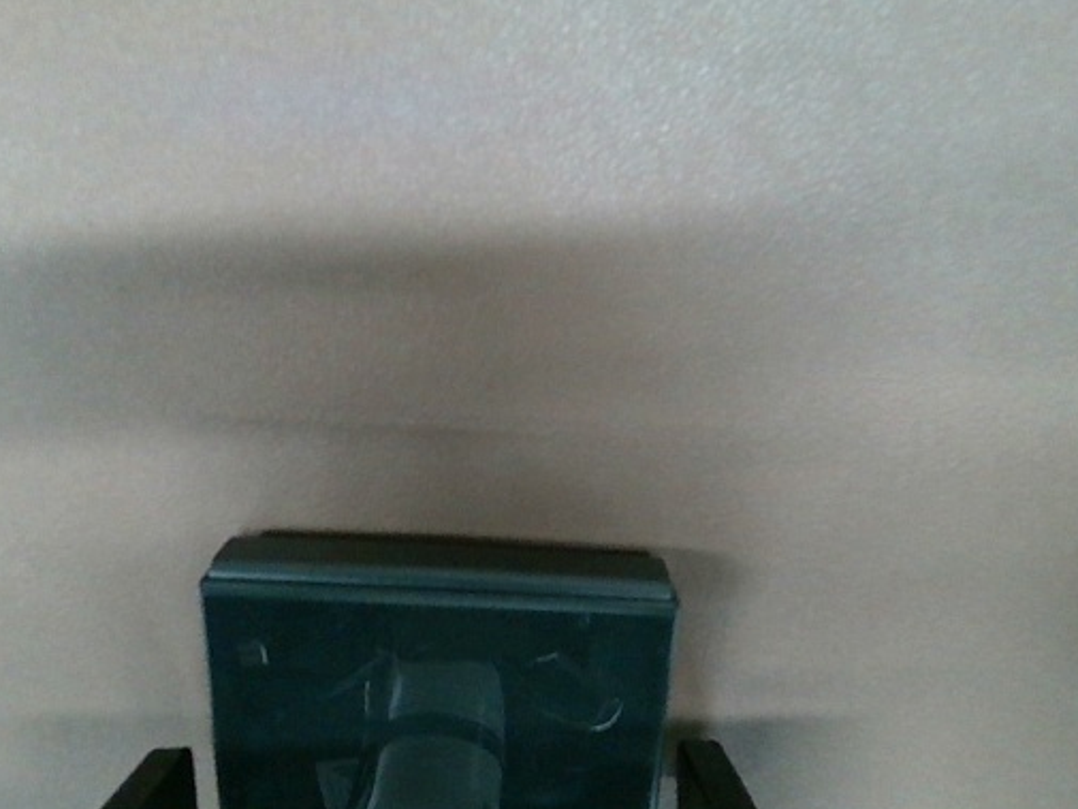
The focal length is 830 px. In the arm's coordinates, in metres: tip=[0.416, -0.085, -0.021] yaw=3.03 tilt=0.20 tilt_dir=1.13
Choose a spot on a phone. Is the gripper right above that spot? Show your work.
Phone: pixel (438, 769)
Spot straight below the gripper: (437, 760)
Offset right in the image ≈ 0.004 m
Offset up in the image ≈ 0.021 m
Image right, in the arm's axes = (cos(yaw), sin(yaw)) = (cos(3.03), sin(3.03)) = (-0.994, 0.111)
Image up, in the arm's axes = (-sin(yaw), cos(yaw)) = (-0.111, -0.994)
Move = offset right × image right + offset up × image up = 0.004 × (-0.994, 0.111) + 0.021 × (-0.111, -0.994) = (-0.006, -0.020) m
Target = tip + move = (0.416, -0.085) + (-0.006, -0.020) = (0.410, -0.105) m
Distance to move = √((-0.006)² + (-0.020)²) = 0.021 m
Lined up (within 0.02 m)? 0.021 ≥ 0.02, so no
